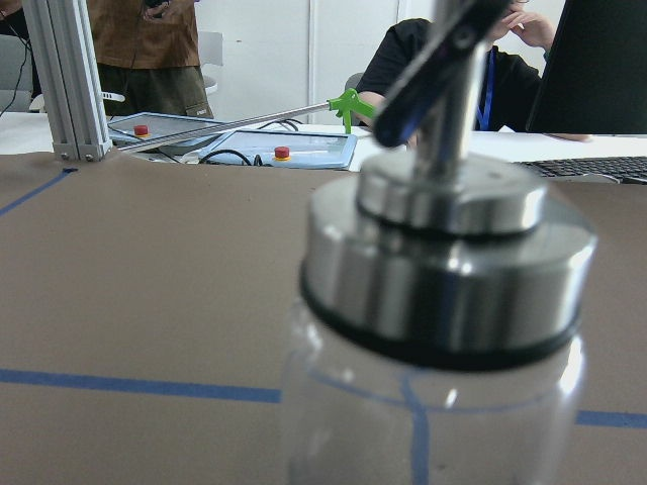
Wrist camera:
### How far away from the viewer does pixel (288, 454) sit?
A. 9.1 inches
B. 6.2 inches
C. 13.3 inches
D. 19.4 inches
A

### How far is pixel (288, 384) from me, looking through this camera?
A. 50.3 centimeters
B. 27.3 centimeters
B

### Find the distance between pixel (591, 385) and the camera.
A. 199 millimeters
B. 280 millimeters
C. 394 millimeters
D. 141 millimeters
B

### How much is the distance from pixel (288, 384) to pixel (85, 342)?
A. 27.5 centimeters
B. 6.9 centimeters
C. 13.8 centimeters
C

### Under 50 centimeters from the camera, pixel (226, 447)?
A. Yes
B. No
A

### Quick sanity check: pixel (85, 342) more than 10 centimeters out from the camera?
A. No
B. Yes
B

